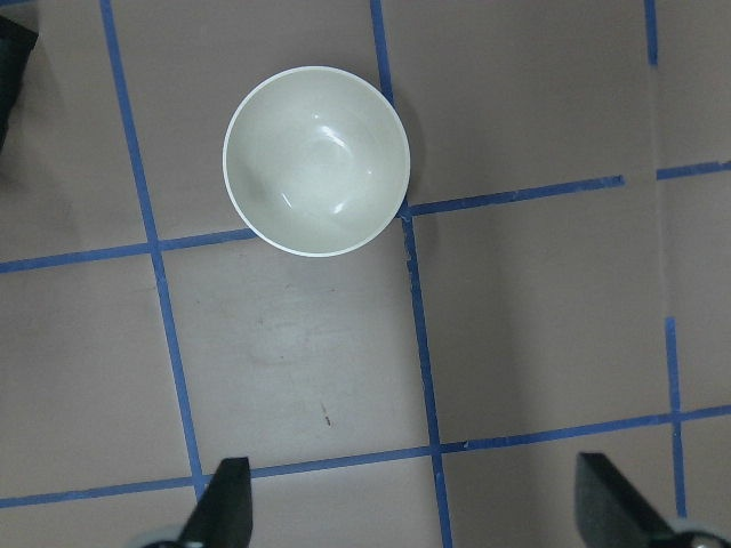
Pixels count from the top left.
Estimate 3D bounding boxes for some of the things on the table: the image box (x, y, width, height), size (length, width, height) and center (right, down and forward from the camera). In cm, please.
- white bowl: [223, 66, 187, 191], [15.3, 15.1, 5.3], [-4.2, -9.5, 46.9] cm

